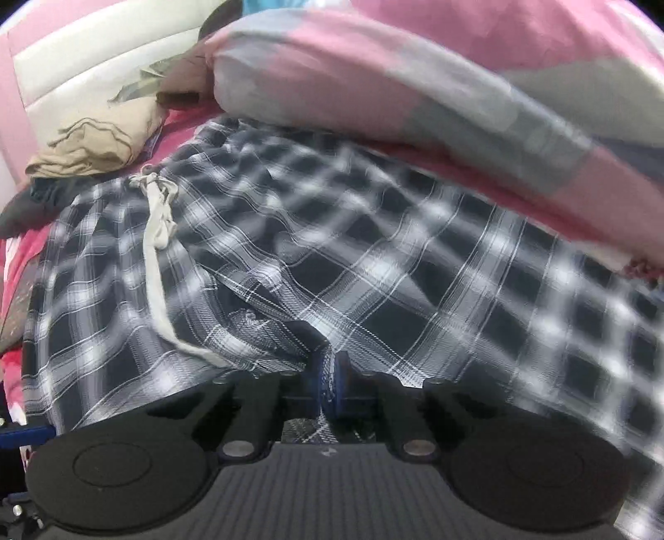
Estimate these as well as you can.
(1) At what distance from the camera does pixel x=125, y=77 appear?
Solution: 61.6 centimetres
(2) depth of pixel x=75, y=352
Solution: 17.7 centimetres
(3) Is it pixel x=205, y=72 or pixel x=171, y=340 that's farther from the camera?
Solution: pixel x=205, y=72
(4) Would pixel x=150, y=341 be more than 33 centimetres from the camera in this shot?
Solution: no
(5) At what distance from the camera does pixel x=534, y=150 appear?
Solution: 20.6 centimetres
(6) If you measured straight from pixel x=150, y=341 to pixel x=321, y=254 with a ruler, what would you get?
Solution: 12.7 centimetres
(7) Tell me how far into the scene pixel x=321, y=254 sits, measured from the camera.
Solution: 20.3 centimetres
